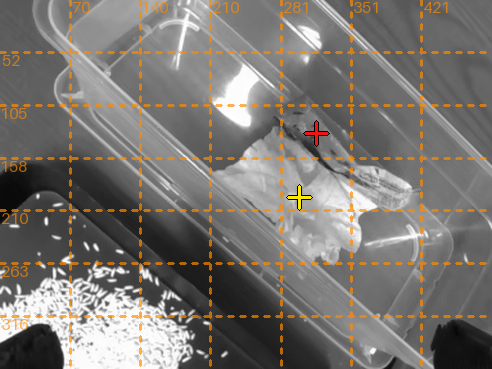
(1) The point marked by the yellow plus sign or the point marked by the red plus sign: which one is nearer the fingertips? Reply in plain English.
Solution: Measured against the point marked by the yellow plus sign and the point marked by the red plus sign, the gripper tips sit closer to the point marked by the yellow plus sign.
